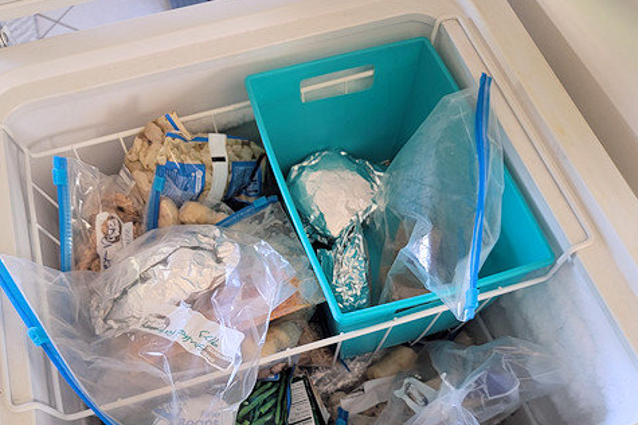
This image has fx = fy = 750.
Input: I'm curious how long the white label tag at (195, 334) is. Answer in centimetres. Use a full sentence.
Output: The longest side of the white label tag at (195, 334) is approximately 9.5 cm.
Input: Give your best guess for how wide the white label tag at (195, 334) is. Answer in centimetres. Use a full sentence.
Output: The width across the white label tag at (195, 334) works out to 3.5 cm.
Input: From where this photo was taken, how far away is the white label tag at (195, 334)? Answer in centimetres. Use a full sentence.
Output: Measured from the camera, the white label tag at (195, 334) is 69.7 cm away.
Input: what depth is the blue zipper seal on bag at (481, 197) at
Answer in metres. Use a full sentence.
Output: The blue zipper seal on bag at (481, 197) appears at a camera distance of 0.707 m.
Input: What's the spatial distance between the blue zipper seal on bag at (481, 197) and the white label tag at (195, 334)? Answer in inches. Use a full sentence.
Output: The Euclidean distance from the blue zipper seal on bag at (481, 197) to the white label tag at (195, 334) measures 11.7 in.
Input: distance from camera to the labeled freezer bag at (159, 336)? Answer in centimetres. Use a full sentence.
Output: The labeled freezer bag at (159, 336) appears at a camera distance of 70.5 cm.
